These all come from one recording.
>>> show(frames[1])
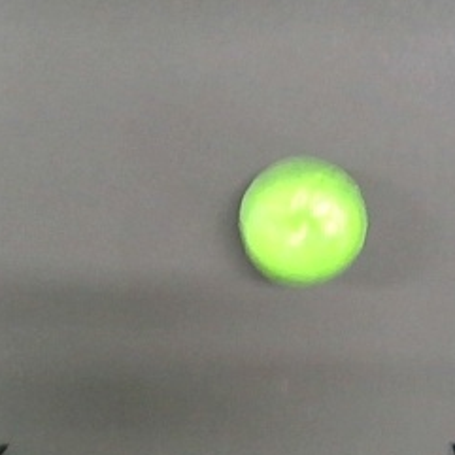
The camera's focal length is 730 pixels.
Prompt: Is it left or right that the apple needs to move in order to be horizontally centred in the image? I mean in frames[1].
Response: left

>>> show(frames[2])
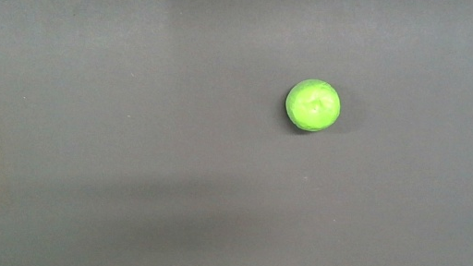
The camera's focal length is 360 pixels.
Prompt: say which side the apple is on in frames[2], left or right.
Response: right

